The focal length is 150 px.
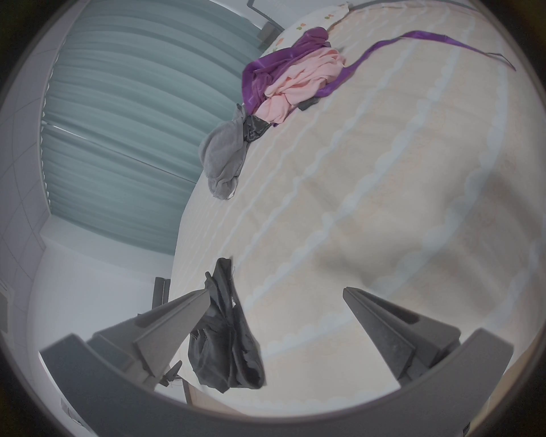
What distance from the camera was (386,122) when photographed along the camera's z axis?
4.58 inches

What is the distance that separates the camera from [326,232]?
14.5cm

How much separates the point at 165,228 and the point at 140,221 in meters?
0.381

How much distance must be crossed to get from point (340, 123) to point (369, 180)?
0.340 ft

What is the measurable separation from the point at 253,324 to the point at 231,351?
0.229ft

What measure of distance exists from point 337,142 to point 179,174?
69.85 inches

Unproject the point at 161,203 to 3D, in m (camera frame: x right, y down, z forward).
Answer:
(-1.436, -0.192, 1.629)

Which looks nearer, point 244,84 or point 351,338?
point 351,338

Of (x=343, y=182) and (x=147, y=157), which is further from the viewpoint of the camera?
(x=147, y=157)

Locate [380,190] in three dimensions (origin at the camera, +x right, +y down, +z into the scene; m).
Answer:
(0.096, -0.025, 0.113)

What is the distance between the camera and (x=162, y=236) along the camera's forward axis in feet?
6.529

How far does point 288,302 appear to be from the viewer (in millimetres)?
153

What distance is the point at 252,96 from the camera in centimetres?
27.8

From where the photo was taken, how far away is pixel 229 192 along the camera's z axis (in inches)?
14.90

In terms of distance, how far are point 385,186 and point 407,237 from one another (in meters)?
0.048

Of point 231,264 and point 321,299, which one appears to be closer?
point 321,299

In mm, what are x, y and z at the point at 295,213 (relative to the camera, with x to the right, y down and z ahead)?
(29, -7, 187)

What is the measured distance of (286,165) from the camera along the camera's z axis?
9.17 inches

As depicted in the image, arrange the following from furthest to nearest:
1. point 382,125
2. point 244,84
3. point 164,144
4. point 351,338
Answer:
point 164,144
point 244,84
point 382,125
point 351,338

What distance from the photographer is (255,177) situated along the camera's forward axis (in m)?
0.311

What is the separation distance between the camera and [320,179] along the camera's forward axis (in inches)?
6.72

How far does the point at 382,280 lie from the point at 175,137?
1744 mm

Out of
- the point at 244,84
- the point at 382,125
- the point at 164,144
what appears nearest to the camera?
the point at 382,125
